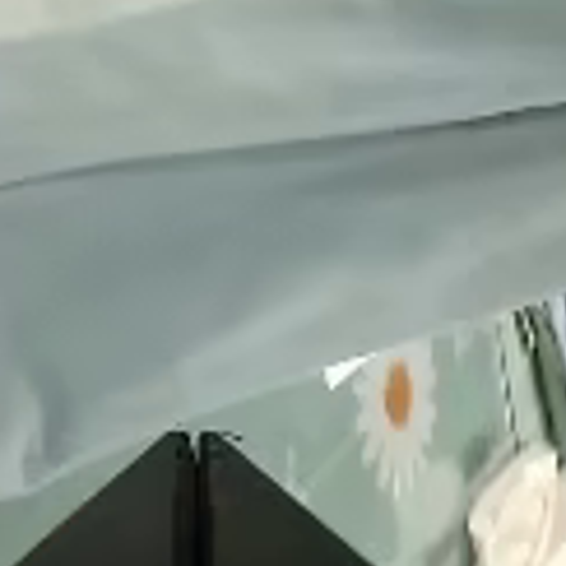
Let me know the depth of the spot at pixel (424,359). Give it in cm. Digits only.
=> 69.2
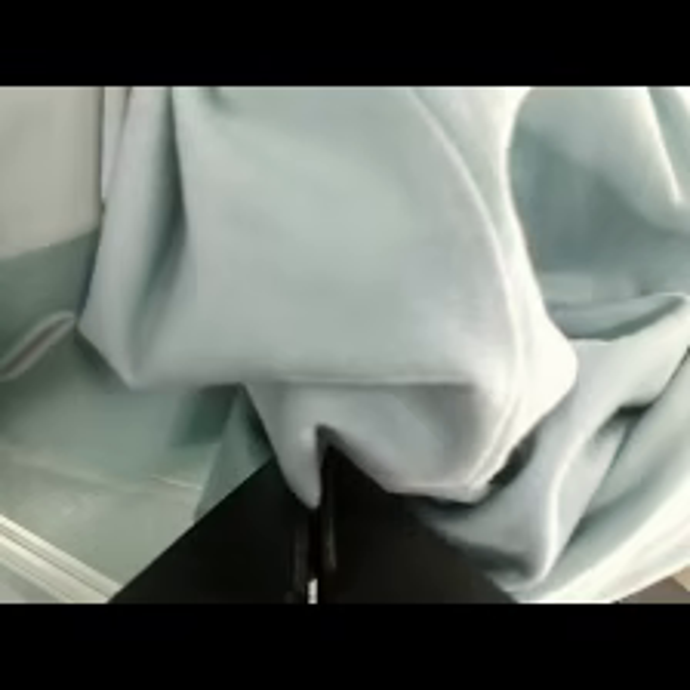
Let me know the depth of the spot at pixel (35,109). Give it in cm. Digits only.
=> 11.8
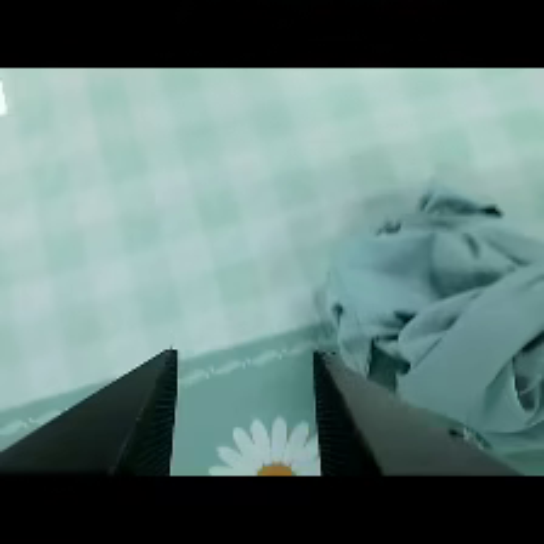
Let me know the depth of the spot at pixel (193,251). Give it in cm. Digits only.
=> 56.5
